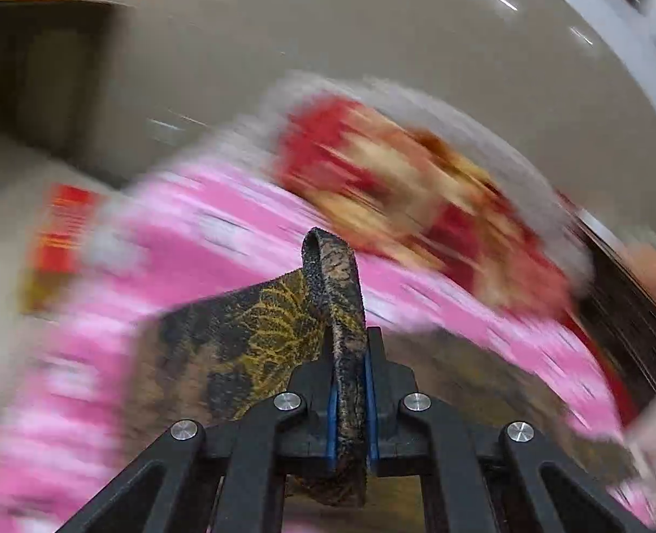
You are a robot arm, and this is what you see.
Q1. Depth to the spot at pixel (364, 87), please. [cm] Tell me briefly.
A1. The spot at pixel (364, 87) is at a depth of 96.0cm.

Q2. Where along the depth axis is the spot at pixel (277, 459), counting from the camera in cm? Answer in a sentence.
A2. The distance from the camera to the spot at pixel (277, 459) is 6.8cm.

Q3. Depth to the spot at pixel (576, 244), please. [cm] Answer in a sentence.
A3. In camera coordinates, the spot at pixel (576, 244) has a depth of 104.2cm.

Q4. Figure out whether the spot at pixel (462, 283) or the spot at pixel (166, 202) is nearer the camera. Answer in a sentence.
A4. Comparing the spot at pixel (166, 202) and the spot at pixel (462, 283), the smaller distance from the camera belongs to the spot at pixel (166, 202).

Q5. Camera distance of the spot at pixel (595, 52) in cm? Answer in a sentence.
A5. The camera is separated from the spot at pixel (595, 52) by 85.0cm.

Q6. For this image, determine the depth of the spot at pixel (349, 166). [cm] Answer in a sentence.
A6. Looking through the camera, the spot at pixel (349, 166) is about 65.4cm away.

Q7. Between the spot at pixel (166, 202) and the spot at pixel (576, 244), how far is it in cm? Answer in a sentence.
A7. The real-world distance between the spot at pixel (576, 244) and the spot at pixel (166, 202) is approximately 135.2cm.

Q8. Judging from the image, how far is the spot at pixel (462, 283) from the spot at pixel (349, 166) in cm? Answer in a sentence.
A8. The spot at pixel (462, 283) and the spot at pixel (349, 166) are 42.4cm apart.

